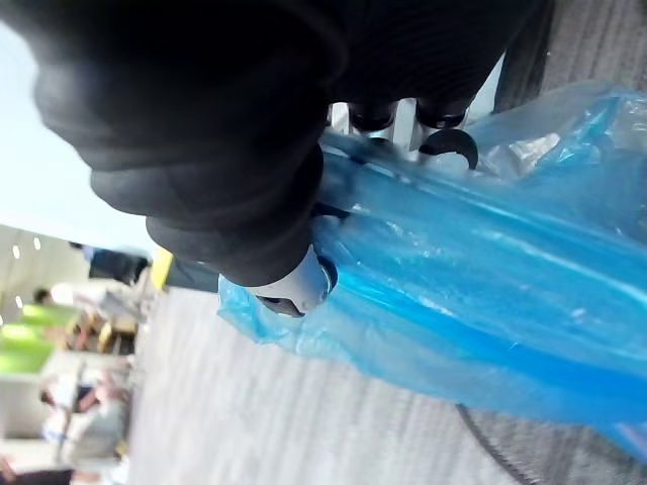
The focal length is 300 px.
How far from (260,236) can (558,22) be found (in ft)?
2.16

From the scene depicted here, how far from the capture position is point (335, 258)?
11.7 centimetres

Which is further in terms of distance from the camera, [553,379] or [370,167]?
[553,379]

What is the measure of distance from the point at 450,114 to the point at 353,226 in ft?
0.15

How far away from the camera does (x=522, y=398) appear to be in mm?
189

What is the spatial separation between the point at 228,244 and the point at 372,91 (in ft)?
0.17

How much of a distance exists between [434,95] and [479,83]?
12mm

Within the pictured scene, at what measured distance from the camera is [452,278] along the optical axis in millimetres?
123

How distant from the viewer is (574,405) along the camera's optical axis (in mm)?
178

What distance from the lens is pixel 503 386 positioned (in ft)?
0.61

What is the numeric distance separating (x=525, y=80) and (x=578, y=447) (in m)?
0.56

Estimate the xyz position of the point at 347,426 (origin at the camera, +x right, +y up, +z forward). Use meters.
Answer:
(0.082, -0.453, 0.801)

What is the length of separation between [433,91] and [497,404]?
20.3cm

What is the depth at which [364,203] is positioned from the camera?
0.352 feet

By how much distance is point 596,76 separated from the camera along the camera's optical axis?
413 millimetres

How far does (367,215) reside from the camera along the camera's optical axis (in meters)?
0.11

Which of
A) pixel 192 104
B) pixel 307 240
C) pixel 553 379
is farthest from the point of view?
pixel 553 379

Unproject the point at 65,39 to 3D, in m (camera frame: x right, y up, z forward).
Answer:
(-0.030, 0.026, 0.036)

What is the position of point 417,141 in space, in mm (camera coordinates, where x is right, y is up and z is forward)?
(39, 43, 117)

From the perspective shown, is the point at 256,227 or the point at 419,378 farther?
the point at 419,378

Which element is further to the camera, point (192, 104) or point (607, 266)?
point (607, 266)

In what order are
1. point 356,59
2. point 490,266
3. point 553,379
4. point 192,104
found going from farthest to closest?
point 553,379
point 490,266
point 356,59
point 192,104

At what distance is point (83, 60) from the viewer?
0.121 feet
